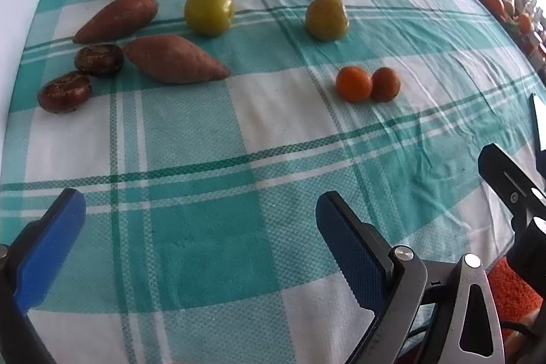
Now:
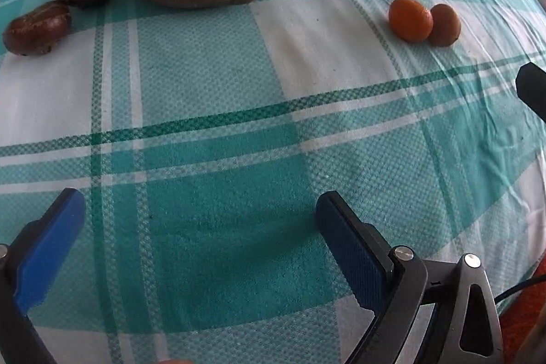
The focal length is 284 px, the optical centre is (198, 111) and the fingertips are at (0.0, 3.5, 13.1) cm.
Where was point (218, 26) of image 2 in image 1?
[201, 98]
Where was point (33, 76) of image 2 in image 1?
[62, 129]
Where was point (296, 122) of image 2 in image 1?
[253, 169]
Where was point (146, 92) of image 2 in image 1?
[149, 147]
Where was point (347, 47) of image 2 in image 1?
[298, 112]
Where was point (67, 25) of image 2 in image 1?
[89, 93]
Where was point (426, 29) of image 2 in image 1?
[365, 91]
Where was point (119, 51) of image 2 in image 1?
[128, 115]
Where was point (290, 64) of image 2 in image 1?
[252, 126]
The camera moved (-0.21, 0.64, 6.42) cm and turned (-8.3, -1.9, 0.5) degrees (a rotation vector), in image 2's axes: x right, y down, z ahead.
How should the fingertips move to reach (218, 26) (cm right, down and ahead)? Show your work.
Same point in image 1: (201, 98)
Lens distortion: too large to triangulate
Depth ≈ 16.5 cm
Right of the camera ≈ 1.2 cm
Down from the camera ≈ -5.1 cm
Offset = (right, down, depth) − fingertips = (1.2, -5.1, 16.5) − (0.0, 3.5, 13.1) = (1.2, -8.6, 3.4) cm
Would the fingertips close on that exact spot? no
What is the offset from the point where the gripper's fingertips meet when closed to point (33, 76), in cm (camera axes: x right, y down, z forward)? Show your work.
Same point in image 1: (62, 129)
Lens distortion: too large to triangulate
Depth ≈ 15.7 cm
Right of the camera ≈ -10.5 cm
Down from the camera ≈ -2.2 cm
Offset = (right, down, depth) − fingertips = (-10.5, -2.2, 15.7) − (0.0, 3.5, 13.1) = (-10.5, -5.7, 2.6) cm
Would the fingertips close on that exact spot? no
